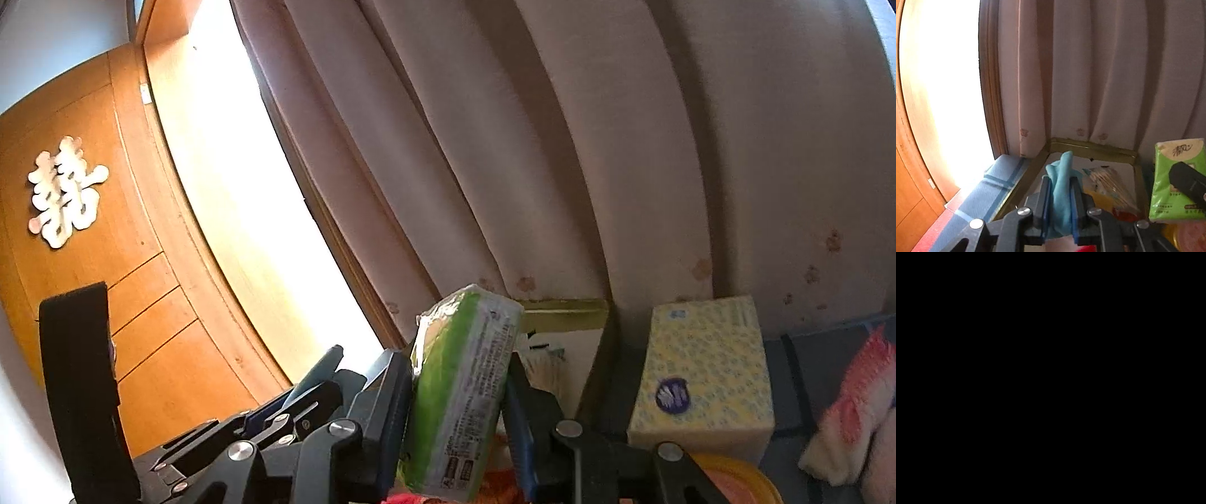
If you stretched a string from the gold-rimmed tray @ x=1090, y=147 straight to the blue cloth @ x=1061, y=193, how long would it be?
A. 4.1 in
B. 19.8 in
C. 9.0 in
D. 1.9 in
C
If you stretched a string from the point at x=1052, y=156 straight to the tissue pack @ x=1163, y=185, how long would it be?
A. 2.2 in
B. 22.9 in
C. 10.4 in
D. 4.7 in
C
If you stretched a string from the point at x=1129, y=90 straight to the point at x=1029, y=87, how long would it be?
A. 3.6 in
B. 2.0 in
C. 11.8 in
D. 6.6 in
D
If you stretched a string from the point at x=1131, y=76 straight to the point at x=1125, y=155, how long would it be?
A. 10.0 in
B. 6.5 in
B
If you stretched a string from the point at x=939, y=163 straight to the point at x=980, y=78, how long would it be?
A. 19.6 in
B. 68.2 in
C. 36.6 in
C
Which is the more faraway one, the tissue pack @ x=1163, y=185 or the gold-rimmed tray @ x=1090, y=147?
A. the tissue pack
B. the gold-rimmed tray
B
